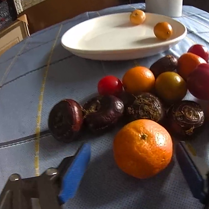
Ranking the big orange @ (142,148) and the surface at (22,160) by distance from the camera, which comes out farther?
The surface at (22,160)
Distance of the surface at (23,58) from the lens?
34 centimeters
Distance of the surface at (166,140) from the lens?
9 centimeters
Measured from the camera, is the surface at (125,86) farther than the surface at (183,122)?
Yep
